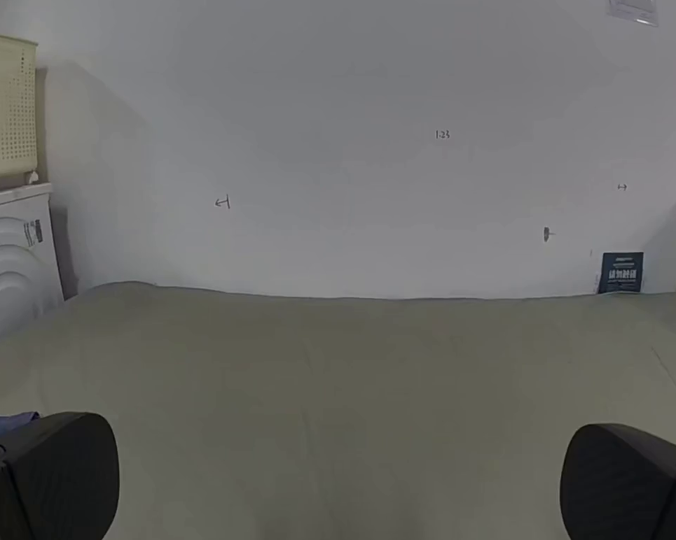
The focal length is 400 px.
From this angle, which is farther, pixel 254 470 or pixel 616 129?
pixel 616 129

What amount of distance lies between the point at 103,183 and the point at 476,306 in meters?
1.215

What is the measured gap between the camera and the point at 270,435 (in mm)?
548

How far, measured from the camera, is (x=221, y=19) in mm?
971

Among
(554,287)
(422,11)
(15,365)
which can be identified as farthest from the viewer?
(554,287)

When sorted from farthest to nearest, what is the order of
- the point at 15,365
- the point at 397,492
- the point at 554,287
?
1. the point at 554,287
2. the point at 15,365
3. the point at 397,492

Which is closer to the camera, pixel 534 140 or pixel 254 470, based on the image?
pixel 254 470

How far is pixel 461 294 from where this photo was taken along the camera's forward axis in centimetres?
115.4

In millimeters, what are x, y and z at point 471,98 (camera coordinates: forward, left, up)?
(994, -373, 473)

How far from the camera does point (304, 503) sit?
16.86 inches

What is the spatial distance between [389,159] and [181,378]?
764 mm

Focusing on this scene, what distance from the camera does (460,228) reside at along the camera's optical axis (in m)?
1.100

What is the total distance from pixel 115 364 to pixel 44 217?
0.683 m

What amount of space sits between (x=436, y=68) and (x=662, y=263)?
1.013 m

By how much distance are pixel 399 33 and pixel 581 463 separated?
1.128m

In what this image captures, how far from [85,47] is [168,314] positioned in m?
0.944

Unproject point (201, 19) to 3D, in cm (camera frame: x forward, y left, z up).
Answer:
(97.3, 40.9, 73.0)

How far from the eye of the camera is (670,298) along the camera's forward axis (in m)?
0.953

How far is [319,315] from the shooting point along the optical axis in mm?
1000

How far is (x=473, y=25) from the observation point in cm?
93.0

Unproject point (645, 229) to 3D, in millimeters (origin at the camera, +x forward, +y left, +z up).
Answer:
(1051, -1011, 115)

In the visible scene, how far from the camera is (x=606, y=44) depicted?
900mm

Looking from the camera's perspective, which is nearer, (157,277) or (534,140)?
(534,140)
